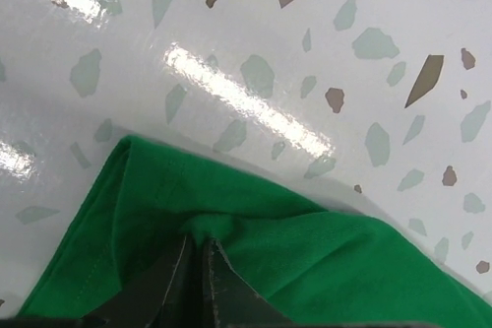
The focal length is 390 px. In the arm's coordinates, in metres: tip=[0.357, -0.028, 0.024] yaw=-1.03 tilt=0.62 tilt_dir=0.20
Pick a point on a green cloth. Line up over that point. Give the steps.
Green cloth: pixel (327, 266)
Where the gripper would land: (193, 234)
Gap right in the image: about 0.062 m
Gap up in the image: about -0.022 m
Image right, in the arm's axes = (cos(yaw), sin(yaw)) = (cos(-1.03), sin(-1.03)) = (0.515, -0.857)
Image up, in the arm's axes = (-sin(yaw), cos(yaw)) = (0.857, 0.515)
Move = gap right * image right + gap up * image up = 0.062 * (0.515, -0.857) + (-0.022) * (0.857, 0.515) = (0.013, -0.064) m
Goal = tip + move = (0.357, -0.028) + (0.013, -0.064) = (0.370, -0.092) m
Distance to move = sqrt(0.013^2 + (-0.064)^2) = 0.065 m
Lined up to begin with (within 0.02 m)? 0.065 >= 0.02, so no
